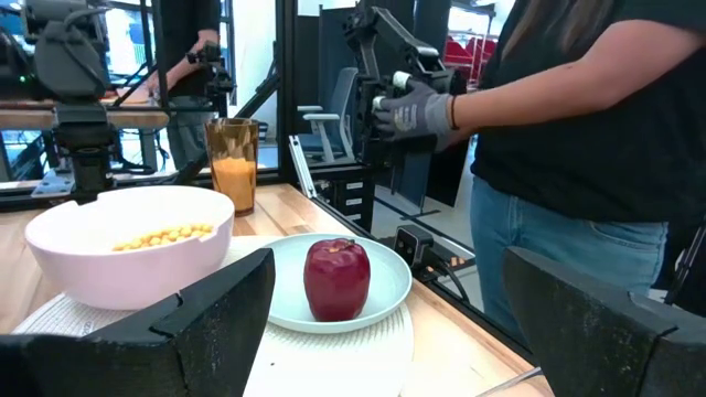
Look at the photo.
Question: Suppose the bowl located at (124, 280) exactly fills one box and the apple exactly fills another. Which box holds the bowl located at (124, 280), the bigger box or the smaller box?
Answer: the bigger box

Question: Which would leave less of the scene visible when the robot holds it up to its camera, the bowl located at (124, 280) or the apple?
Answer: the bowl

